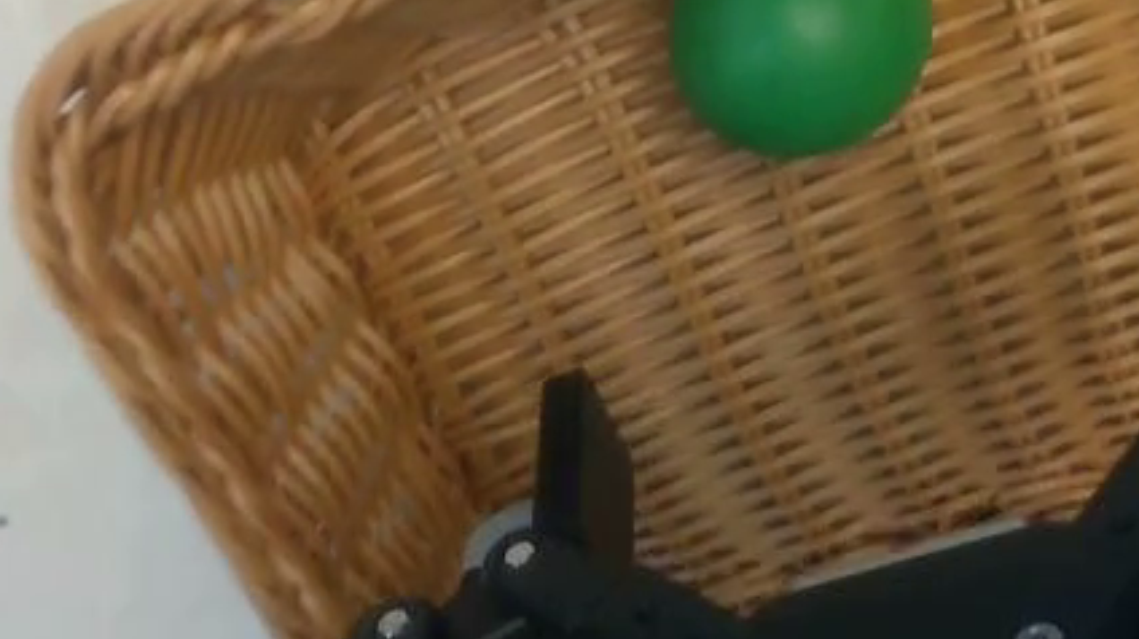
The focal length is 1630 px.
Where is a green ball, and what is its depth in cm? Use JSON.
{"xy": [804, 20], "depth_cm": 26.6}
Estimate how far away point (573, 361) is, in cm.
32.9
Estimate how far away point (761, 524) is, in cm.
34.8
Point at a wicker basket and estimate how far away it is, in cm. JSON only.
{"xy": [194, 296], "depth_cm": 28.6}
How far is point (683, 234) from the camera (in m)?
0.315
